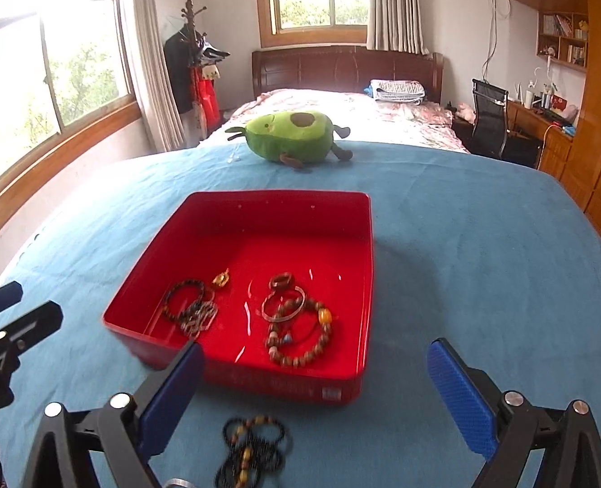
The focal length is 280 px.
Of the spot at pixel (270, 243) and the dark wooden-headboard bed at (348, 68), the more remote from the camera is the dark wooden-headboard bed at (348, 68).
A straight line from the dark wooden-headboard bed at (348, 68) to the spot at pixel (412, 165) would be 225.0cm long.
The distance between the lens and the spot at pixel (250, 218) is 38.7cm.
